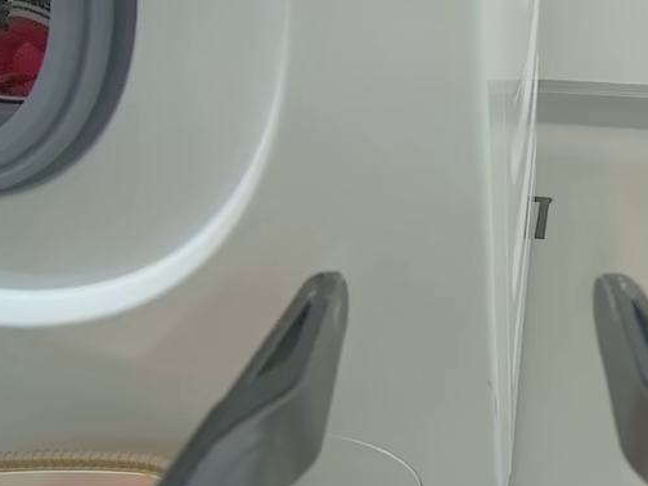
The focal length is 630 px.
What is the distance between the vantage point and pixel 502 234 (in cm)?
29.6

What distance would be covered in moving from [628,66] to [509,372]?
516mm

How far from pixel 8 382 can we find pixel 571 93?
2.222ft

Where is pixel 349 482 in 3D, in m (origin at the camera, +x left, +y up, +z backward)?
(-0.016, -0.162, -0.423)

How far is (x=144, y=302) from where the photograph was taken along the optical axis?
1.129ft

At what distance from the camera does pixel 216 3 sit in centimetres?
24.8

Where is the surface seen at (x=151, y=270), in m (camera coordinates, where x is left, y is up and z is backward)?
(0.087, -0.014, -0.344)

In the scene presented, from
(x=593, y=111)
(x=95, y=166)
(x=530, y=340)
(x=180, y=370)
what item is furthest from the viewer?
(x=593, y=111)

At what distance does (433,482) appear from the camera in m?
0.398

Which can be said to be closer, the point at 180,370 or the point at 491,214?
the point at 491,214

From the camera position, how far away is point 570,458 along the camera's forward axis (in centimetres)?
47.3

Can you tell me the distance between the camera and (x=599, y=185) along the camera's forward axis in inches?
29.32

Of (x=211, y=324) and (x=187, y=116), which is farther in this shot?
(x=211, y=324)

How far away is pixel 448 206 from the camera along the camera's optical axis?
0.833 feet

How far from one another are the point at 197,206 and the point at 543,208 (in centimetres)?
52.5

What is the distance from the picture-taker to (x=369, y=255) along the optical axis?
28.3cm

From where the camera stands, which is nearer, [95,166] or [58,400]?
[95,166]

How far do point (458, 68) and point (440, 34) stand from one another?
1.3cm

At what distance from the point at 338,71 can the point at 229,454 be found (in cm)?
18.0

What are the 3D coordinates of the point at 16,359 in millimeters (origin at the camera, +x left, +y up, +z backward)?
(182, -70, -412)

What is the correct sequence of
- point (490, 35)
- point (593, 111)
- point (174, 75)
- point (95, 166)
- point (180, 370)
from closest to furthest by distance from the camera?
point (490, 35) < point (174, 75) < point (95, 166) < point (180, 370) < point (593, 111)

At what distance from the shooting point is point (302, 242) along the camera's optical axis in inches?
11.36

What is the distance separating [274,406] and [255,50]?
0.644ft
